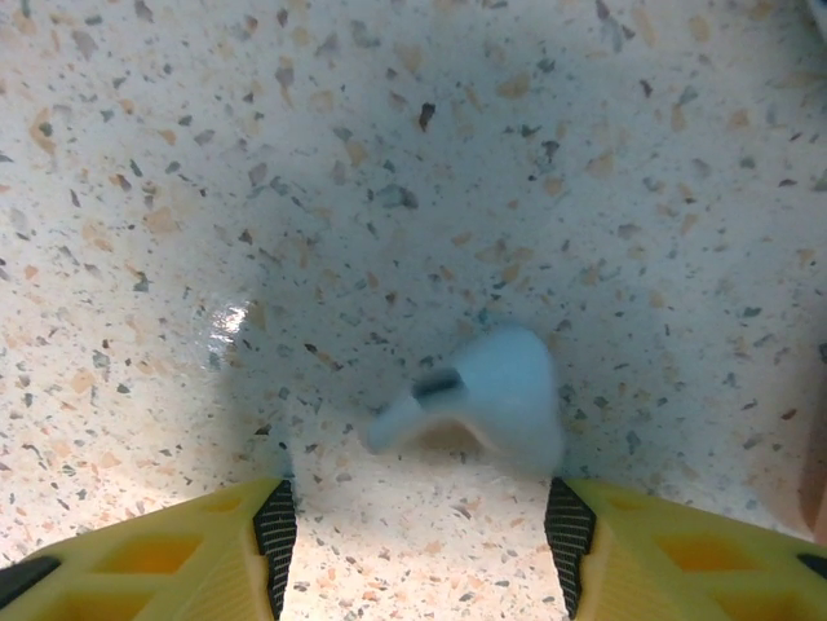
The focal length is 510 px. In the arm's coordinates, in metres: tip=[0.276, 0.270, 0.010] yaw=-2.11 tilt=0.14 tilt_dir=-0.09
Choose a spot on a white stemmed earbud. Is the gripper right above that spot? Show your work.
White stemmed earbud: pixel (489, 392)
Spot straight below the gripper: (423, 502)
Gap right in the image ≈ 0.010 m
Gap up in the image ≈ 0.026 m
Image right, in the arm's axes = (cos(yaw), sin(yaw)) = (cos(-2.11), sin(-2.11)) = (-0.513, -0.858)
Image up, in the arm's axes = (-sin(yaw), cos(yaw)) = (0.858, -0.513)
Move = gap right × image right + gap up × image up = 0.010 × (-0.513, -0.858) + 0.026 × (0.858, -0.513) = (0.017, -0.022) m
Target = tip + move = (0.276, 0.270) + (0.017, -0.022) = (0.293, 0.248) m
Length of the move = √(0.017² + (-0.022)²) = 0.028 m
Lined up (within 0.02 m)? 0.028 ≥ 0.02, so no
